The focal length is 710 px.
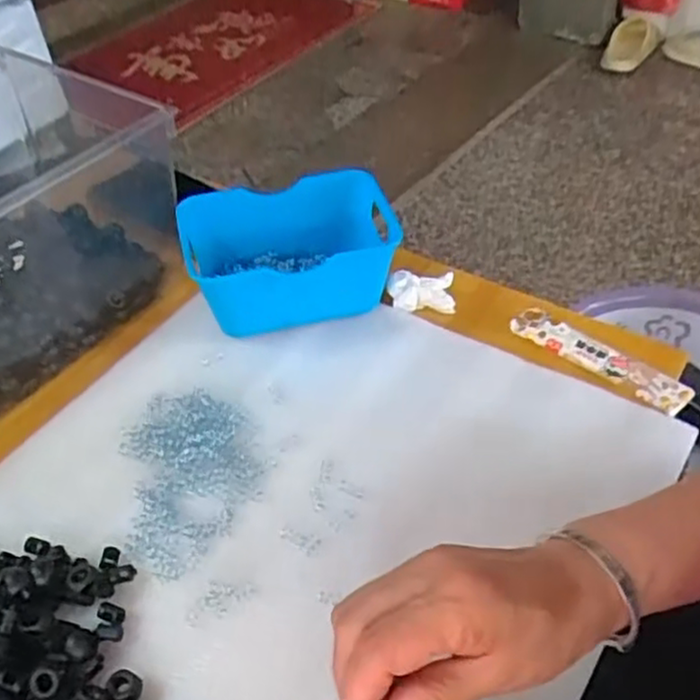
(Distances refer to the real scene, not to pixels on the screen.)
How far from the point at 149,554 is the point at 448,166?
1.318 metres

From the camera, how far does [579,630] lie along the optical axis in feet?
0.933

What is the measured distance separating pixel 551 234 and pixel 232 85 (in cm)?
100.8

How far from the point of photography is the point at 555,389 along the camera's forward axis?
0.503 metres

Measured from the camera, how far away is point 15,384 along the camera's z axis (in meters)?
0.500

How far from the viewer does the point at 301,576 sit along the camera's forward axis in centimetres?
39.1

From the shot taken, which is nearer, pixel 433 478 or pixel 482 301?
pixel 433 478

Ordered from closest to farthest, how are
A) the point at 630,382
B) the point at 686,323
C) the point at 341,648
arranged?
1. the point at 341,648
2. the point at 630,382
3. the point at 686,323

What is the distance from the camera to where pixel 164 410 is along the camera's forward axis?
0.481 metres

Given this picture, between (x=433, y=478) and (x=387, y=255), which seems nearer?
(x=433, y=478)

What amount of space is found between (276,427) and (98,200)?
0.957ft

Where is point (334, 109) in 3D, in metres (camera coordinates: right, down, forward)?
(-0.037, -0.543, 1.711)

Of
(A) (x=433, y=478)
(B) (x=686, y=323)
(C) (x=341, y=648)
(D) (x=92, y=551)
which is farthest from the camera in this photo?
(B) (x=686, y=323)

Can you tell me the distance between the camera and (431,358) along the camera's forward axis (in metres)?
0.522

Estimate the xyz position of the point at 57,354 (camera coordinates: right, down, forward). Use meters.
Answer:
(-0.213, 0.005, 0.518)

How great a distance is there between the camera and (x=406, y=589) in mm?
281

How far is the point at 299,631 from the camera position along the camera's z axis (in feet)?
1.199

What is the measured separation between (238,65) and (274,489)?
1732 mm

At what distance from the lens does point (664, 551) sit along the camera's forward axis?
0.312 m

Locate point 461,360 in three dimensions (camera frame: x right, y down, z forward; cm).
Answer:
(8.1, 0.9, 52.1)

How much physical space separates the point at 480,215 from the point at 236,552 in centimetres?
120.5

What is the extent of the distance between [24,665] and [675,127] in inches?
69.39
